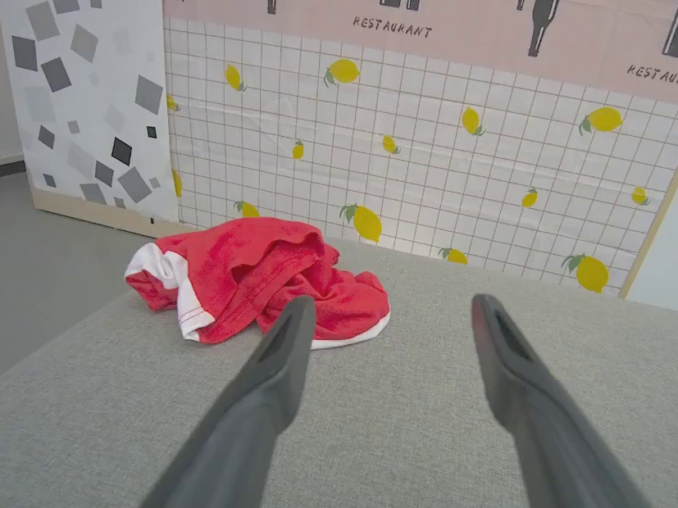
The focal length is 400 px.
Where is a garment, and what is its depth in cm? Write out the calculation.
Location: (254, 278)
Edge pixels: (255, 324), (261, 218)
Size in the image = √((261 - 255)² + (324 - 218)²) = 106 px
Real size ≈ 9.9 cm
Depth = focal length · real size / size in the image = 400 · 9.9 / 106 = 37.4 cm
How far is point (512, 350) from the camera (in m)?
0.088
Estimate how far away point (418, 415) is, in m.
0.284
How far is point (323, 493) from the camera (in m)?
0.232
